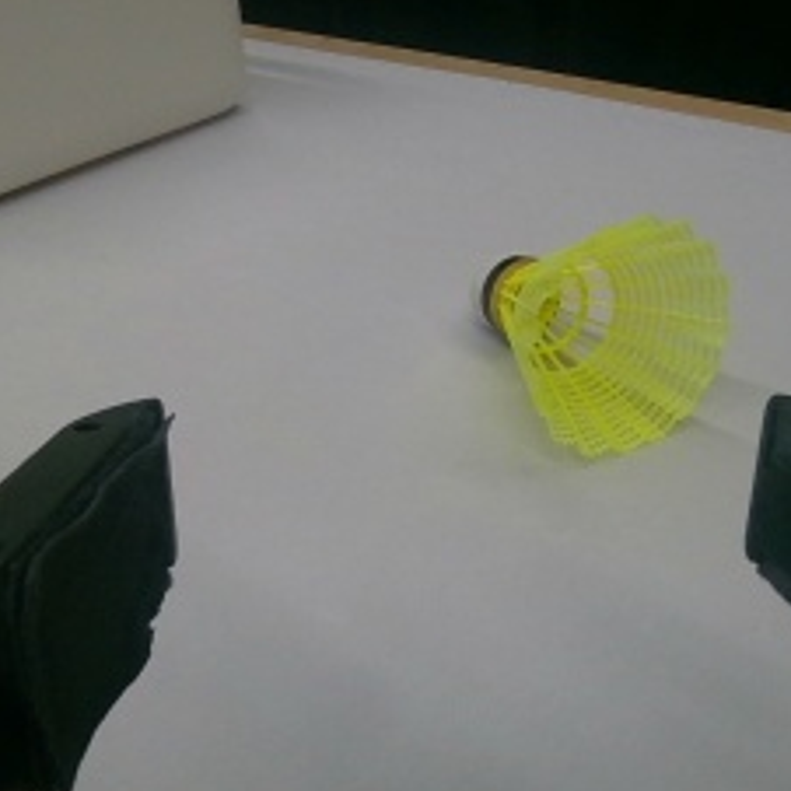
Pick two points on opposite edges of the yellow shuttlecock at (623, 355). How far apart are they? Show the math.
Physical span ≈ 5.9 cm
Edges: (587, 238), (650, 439)
Span in pixels = sqrt((650 - 587)^2 + (439 - 238)^2) = 211 px
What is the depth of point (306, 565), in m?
0.183
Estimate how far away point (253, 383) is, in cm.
24.2
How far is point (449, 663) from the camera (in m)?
0.161
